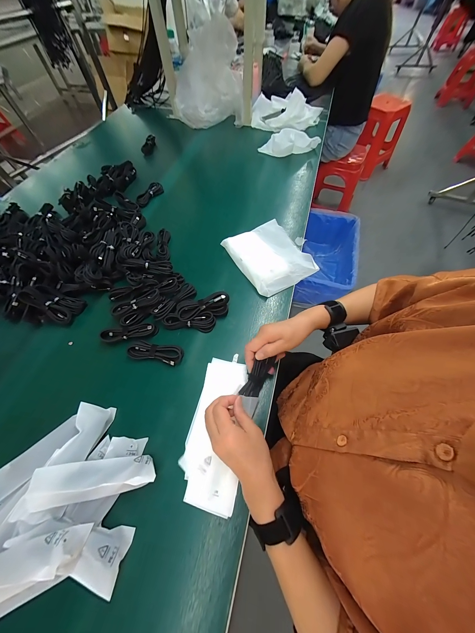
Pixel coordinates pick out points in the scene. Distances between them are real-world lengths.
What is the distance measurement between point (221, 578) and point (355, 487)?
0.24 m

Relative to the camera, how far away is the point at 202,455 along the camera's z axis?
1.087 ft

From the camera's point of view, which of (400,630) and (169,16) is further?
(169,16)

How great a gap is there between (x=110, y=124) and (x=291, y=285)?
2.25 metres

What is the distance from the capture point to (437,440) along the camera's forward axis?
161mm

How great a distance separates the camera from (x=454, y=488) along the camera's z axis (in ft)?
0.48

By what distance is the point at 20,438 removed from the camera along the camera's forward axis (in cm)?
56.1

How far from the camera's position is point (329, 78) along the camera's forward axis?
1.08m

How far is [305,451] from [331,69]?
1.61 meters

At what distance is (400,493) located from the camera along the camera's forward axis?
0.17 meters

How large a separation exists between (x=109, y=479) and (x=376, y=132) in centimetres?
254.3

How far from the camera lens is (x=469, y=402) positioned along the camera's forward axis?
158 millimetres

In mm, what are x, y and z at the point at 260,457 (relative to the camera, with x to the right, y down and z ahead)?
(31, 187, 275)

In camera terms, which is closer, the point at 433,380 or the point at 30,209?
the point at 433,380

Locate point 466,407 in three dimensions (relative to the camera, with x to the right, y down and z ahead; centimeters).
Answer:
(17.3, 6.9, 15.8)

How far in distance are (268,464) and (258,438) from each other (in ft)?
0.11

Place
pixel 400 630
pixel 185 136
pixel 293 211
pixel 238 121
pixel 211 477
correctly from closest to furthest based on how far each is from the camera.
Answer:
pixel 400 630 < pixel 211 477 < pixel 293 211 < pixel 238 121 < pixel 185 136

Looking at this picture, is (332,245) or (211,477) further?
(332,245)

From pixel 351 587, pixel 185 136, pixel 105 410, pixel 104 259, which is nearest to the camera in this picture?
pixel 351 587

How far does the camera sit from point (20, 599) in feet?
0.87

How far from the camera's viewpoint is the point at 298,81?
1186 mm

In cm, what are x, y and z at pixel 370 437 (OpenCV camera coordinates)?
(12.6, 11.4, 19.6)

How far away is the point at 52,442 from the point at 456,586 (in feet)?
1.60
